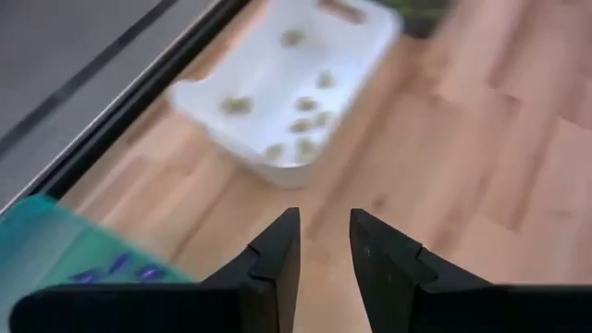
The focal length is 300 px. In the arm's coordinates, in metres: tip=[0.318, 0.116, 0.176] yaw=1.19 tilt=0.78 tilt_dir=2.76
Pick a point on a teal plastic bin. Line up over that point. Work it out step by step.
Teal plastic bin: at (65, 259)
Where the gripper would land: (310, 273)
Error right in the picture ≈ -0.232 m
Error up in the picture ≈ 0.012 m
Picture right, in the arm's axes = (cos(yaw), sin(yaw)) = (cos(1.19), sin(1.19)) = (0.372, 0.928)
Picture up, in the arm's axes = (-sin(yaw), cos(yaw)) = (-0.928, 0.372)
Move = error right · picture right + error up · picture up = -0.232 · (0.372, 0.928) + 0.012 · (-0.928, 0.372) = (-0.097, -0.211) m
Goal = tip + move = (0.318, 0.116) + (-0.097, -0.211) = (0.221, -0.095) m
Length of the move = √((-0.097)² + (-0.211)²) = 0.232 m
Lined up before the move (within 0.02 m)? 0.232 ≥ 0.02, so no
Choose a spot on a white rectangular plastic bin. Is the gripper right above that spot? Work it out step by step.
White rectangular plastic bin: at (287, 92)
Where the gripper would land: (310, 273)
Error right in the picture ≈ -0.025 m
Error up in the picture ≈ 0.196 m
Picture right, in the arm's axes = (cos(yaw), sin(yaw)) = (cos(1.19), sin(1.19)) = (0.372, 0.928)
Picture up, in the arm's axes = (-sin(yaw), cos(yaw)) = (-0.928, 0.372)
Move = error right · picture right + error up · picture up = -0.025 · (0.372, 0.928) + 0.196 · (-0.928, 0.372) = (-0.191, 0.050) m
Goal = tip + move = (0.318, 0.116) + (-0.191, 0.050) = (0.127, 0.166) m
Length of the move = √((-0.191)² + 0.050²) = 0.197 m
Lined up (within 0.02 m)? 0.197 ≥ 0.02, so no
